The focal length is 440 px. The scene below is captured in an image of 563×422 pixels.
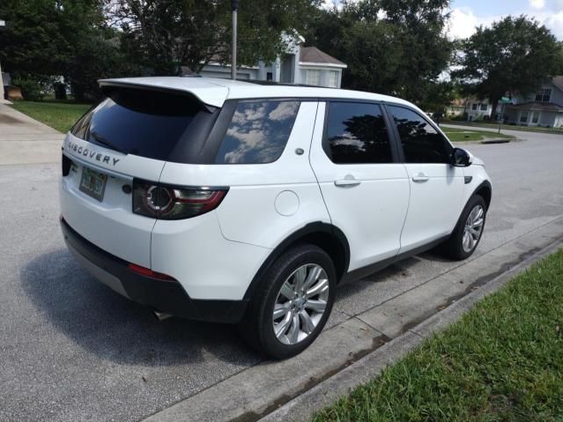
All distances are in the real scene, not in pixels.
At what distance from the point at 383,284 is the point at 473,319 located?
1.04 metres

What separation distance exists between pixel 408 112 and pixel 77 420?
3337 millimetres

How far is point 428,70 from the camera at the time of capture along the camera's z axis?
42.2 meters

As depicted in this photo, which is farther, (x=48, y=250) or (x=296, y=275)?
(x=48, y=250)

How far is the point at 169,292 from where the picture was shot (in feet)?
7.82

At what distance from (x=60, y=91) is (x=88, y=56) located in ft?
12.1

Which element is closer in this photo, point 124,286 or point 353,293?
point 124,286

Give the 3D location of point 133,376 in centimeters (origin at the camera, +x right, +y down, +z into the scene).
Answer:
(-90, 101, 266)

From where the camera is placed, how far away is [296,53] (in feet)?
113

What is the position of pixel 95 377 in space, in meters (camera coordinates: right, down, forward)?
(-1.11, 1.00, 2.62)

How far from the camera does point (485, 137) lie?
2598 cm

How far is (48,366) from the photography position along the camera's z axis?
2688 mm

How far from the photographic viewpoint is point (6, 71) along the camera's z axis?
3043cm

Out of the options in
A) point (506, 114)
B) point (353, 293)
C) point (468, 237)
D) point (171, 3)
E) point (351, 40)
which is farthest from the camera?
point (506, 114)

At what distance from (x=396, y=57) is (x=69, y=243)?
39711mm

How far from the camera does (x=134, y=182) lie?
2.39 meters

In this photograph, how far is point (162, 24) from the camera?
2157 cm

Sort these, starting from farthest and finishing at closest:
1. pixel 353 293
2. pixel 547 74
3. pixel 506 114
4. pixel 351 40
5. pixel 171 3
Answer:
pixel 506 114
pixel 547 74
pixel 351 40
pixel 171 3
pixel 353 293

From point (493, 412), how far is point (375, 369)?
70 centimetres

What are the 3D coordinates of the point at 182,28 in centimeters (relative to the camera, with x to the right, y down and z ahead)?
(-488, -902, 2167)

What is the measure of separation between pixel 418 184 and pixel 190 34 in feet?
68.1

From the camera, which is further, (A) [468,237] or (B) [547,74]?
(B) [547,74]

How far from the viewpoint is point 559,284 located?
4.03 m
